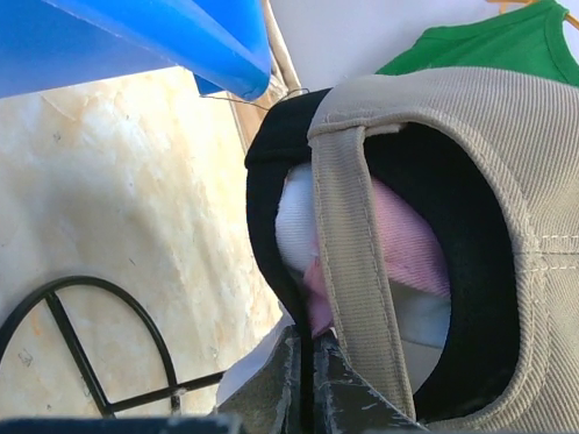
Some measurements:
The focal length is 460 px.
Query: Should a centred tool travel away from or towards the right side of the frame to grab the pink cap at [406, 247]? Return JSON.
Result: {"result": "towards"}
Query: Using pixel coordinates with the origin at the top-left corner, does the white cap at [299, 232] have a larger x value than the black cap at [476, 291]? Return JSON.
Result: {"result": "no"}
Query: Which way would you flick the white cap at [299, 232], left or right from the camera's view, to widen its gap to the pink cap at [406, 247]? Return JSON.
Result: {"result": "left"}
